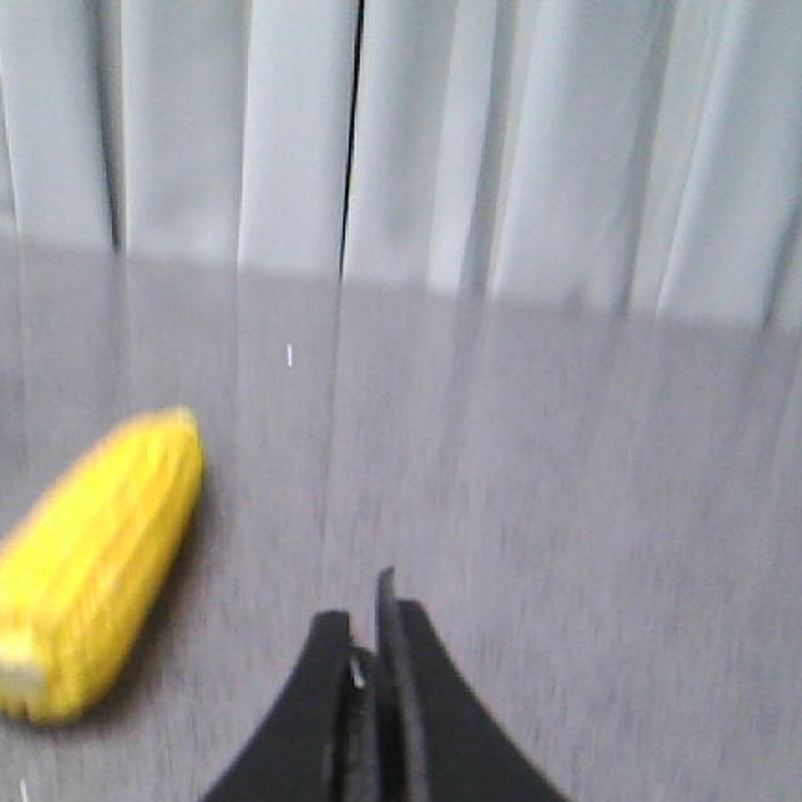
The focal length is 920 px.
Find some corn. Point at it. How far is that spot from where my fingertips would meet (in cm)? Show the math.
Where the fingertips would meet: at (377, 678), depth ≈ 11.7 cm
Corn: at (58, 601), depth ≈ 27.9 cm
Ahead = object depth − fingertip depth = 27.9 − 11.7 = 16.2 cm
Right of the fingertips ≈ -9.2 cm
Down from the fingertips ≈ 2.1 cm
Total distance = √(ahead² + right² + down²) = √(16.2² + (-9.2)² + 2.1²) = 18.7 cm
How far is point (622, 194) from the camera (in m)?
0.74
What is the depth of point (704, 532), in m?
0.44
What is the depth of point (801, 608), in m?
0.39
